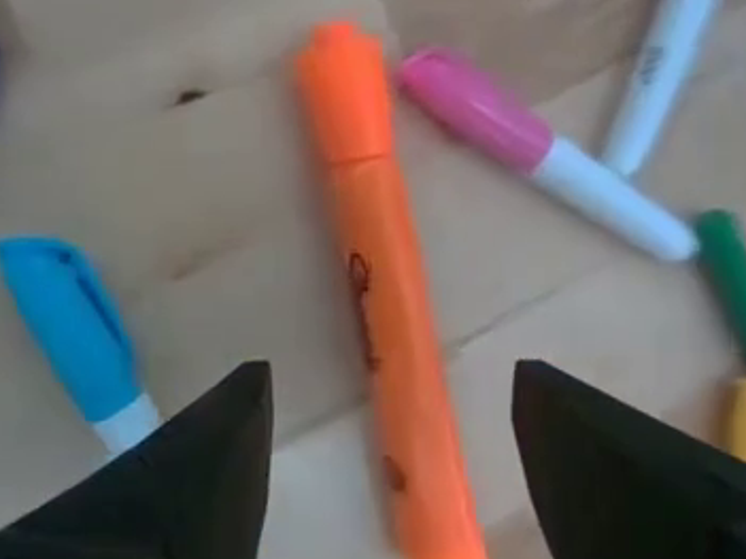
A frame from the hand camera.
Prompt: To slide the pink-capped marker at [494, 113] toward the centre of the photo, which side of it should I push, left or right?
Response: Right.

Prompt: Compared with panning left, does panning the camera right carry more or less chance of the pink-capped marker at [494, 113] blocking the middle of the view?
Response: More.

